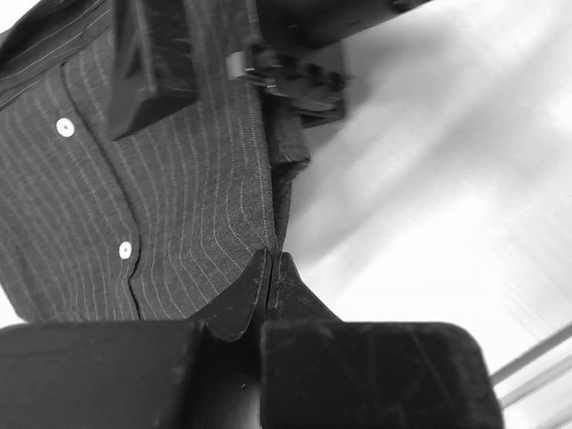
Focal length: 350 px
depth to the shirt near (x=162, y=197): 241 mm
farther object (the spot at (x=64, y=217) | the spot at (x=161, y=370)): the spot at (x=64, y=217)
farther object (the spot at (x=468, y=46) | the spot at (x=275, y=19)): the spot at (x=468, y=46)
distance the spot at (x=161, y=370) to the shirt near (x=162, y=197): 223 mm
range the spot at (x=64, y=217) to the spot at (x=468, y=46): 313 mm
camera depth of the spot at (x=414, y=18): 218 mm
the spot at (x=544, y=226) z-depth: 221 mm
